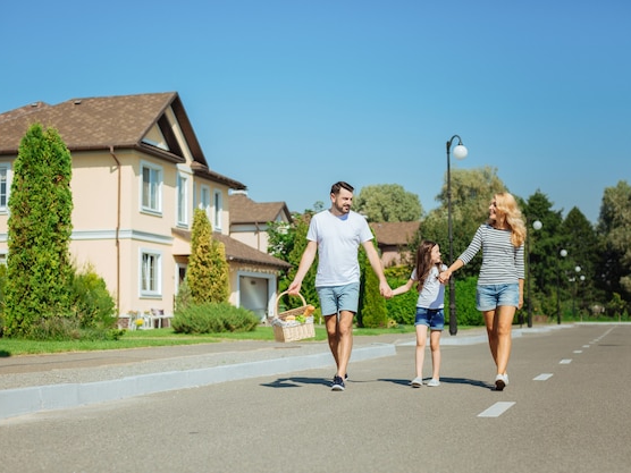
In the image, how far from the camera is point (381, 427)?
6873 millimetres

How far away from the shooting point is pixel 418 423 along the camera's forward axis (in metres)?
7.05

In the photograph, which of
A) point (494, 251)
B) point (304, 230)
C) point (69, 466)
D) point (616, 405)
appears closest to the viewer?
point (69, 466)

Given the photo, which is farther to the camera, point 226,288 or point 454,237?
point 454,237

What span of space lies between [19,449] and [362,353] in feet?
37.8

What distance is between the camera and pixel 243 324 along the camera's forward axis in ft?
87.8

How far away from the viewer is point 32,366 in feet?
40.6

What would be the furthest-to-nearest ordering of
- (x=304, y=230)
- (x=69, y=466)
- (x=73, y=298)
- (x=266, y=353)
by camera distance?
(x=304, y=230) → (x=73, y=298) → (x=266, y=353) → (x=69, y=466)

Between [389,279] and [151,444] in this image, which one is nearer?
[151,444]

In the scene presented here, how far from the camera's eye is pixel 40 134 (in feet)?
66.5

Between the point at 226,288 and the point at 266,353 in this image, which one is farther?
the point at 226,288

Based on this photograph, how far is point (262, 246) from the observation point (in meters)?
61.6

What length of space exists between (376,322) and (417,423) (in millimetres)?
30326

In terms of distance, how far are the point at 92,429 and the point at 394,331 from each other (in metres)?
26.0

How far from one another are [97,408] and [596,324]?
68477 millimetres

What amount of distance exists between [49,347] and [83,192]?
1757cm

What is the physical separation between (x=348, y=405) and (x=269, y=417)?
110cm

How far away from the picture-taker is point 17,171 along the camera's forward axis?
66.3ft

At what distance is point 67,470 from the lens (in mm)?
5249

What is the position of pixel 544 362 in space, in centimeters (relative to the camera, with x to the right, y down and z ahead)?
(389, 214, 1523)

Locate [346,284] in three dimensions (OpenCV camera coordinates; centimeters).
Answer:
(34, 52, 983)

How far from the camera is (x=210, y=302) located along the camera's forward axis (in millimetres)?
29734

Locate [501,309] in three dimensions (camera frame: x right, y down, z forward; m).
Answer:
(2.03, 0.79, 9.80)
